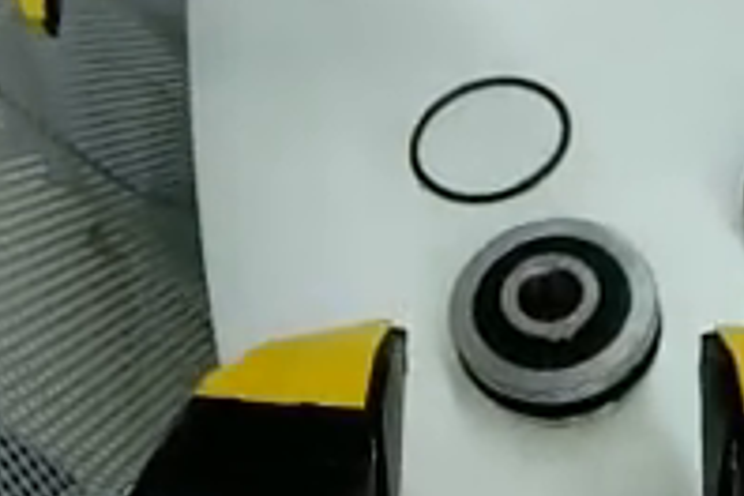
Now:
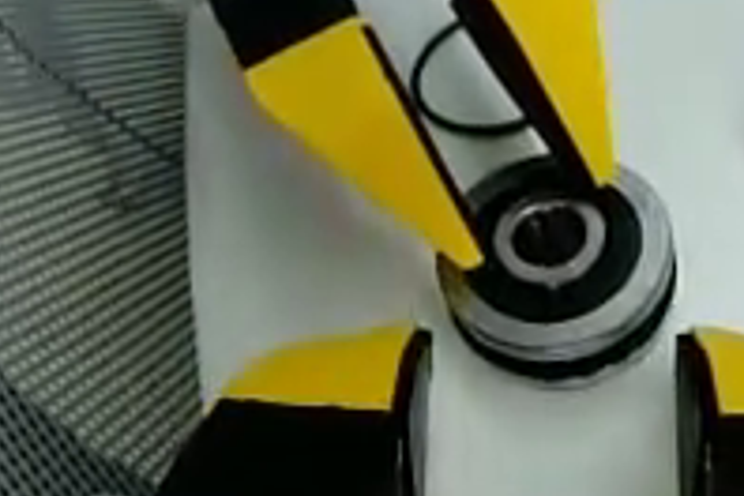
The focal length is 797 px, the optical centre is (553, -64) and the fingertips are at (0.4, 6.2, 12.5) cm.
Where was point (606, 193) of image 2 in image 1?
[598, 255]
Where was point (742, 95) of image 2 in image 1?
[714, 159]
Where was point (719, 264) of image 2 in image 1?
[697, 311]
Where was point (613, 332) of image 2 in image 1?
[607, 377]
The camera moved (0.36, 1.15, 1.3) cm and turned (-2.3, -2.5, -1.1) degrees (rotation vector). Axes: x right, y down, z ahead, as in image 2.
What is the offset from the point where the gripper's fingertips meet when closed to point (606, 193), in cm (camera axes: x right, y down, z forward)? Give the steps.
In image 1: (598, 255)
Lens distortion: too large to triangulate
Depth ≈ 13.6 cm
Right of the camera ≈ 0.9 cm
Down from the camera ≈ 4.6 cm
Offset = (right, down, depth) − fingertips = (0.9, 4.6, 13.6) − (0.4, 6.2, 12.5) = (0.5, -1.6, 1.1) cm
Between the fingers? maybe
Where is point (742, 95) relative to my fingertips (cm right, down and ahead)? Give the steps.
In image 1: (714, 159)
Lens distortion: too large to triangulate
Depth ≈ 17.4 cm
Right of the camera = (x − centre x) × depth / focal length = (742 − 553) × 17.4 / 797 = 4.1 cm
Down from the camera = (y − centre y) × depth / focal length = (95 − (-64)) × 17.4 / 797 = 3.5 cm
Offset = (right, down, depth) − fingertips = (4.1, 3.5, 17.4) − (0.4, 6.2, 12.5) = (3.7, -2.7, 4.9) cm
Between the fingers? no
